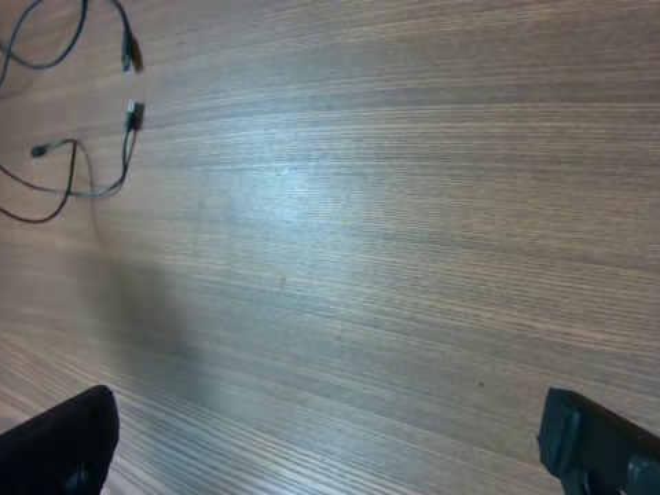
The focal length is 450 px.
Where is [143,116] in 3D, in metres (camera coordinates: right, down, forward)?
(-0.195, -0.137, 0.467)

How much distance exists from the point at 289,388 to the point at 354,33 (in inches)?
11.55

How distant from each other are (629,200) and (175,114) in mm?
394

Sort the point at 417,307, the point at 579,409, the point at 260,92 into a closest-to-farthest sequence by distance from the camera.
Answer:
the point at 579,409 → the point at 417,307 → the point at 260,92

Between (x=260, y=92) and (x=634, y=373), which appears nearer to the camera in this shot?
(x=634, y=373)

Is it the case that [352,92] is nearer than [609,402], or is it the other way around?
[609,402]

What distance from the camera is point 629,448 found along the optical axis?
69 mm

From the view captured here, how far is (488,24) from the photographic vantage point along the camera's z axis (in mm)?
303

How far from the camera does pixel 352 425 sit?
1.132ft

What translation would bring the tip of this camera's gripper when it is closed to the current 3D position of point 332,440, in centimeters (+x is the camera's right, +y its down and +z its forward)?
(0.1, 11.9, 25.8)

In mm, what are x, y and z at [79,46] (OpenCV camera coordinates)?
(-295, -237, 523)

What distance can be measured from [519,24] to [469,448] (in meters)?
0.290

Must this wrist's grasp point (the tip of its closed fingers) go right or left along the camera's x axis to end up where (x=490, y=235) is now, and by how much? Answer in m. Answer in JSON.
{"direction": "right", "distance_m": 0.107}

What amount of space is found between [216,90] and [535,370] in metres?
0.357

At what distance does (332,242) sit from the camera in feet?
1.172

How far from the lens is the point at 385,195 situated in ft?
1.106

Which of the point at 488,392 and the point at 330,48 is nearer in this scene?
the point at 488,392

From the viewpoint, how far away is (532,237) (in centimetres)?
28.8

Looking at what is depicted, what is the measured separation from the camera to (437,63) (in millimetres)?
320

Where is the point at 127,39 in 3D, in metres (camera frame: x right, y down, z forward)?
(-0.219, -0.225, 0.482)

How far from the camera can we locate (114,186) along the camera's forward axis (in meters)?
0.486

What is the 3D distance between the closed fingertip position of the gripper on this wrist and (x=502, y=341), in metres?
0.232

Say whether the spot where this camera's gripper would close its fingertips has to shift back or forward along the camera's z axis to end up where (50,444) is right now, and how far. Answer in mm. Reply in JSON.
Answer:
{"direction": "back", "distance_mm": 22}

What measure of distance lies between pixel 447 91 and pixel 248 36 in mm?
197

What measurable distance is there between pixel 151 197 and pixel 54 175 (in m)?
0.177

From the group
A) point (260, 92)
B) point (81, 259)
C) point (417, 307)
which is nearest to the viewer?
point (417, 307)

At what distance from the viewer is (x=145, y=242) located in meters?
0.461
